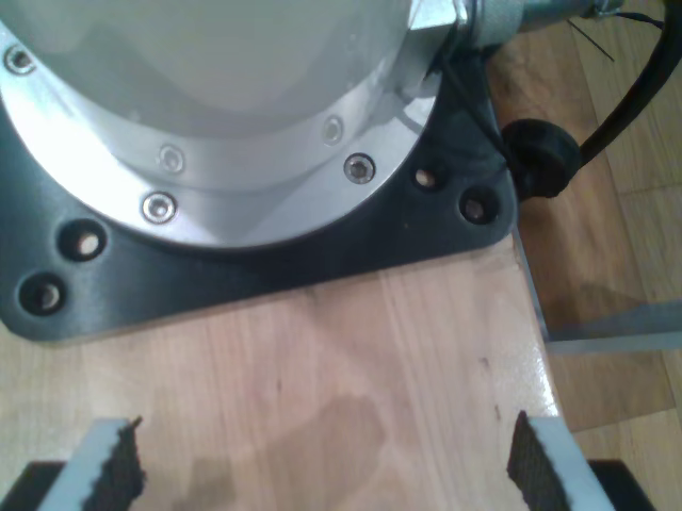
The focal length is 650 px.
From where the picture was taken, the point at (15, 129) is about 7 in away.
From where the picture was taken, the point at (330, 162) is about 6 in away.
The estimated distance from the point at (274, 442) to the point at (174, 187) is 3 in.
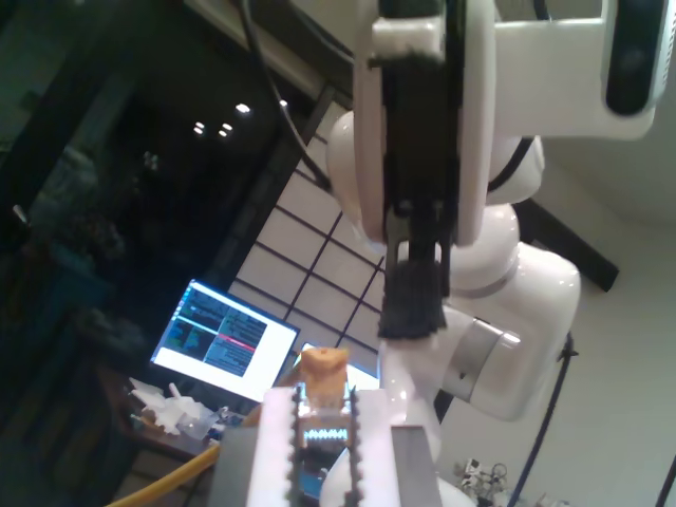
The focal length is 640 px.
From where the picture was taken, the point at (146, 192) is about 105 in away.
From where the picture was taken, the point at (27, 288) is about 98 in away.
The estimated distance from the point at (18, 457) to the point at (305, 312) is 44 in.
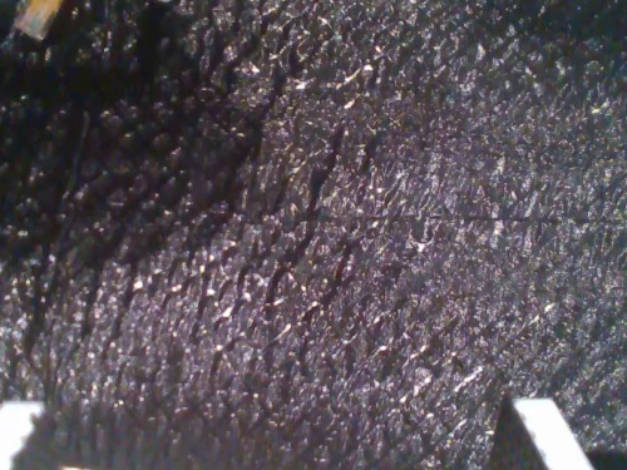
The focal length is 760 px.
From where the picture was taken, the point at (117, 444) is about 11 in away.
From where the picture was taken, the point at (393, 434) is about 12 in away.
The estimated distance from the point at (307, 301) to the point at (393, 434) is 2 in.
